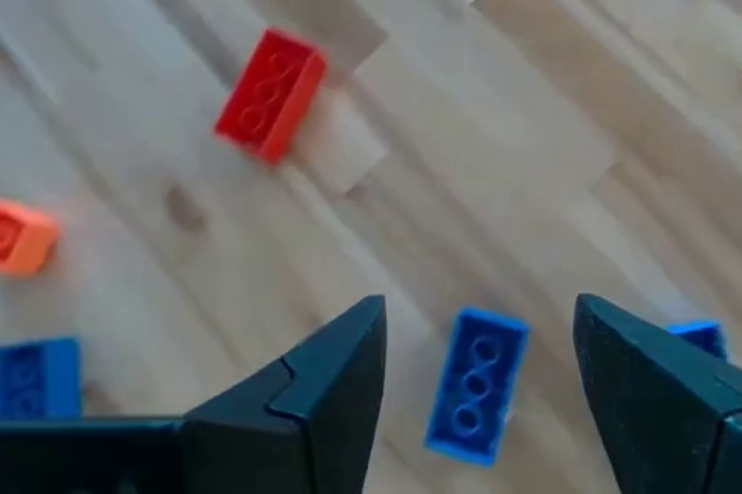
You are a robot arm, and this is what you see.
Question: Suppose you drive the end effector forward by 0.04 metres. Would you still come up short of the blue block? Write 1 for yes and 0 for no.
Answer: 1

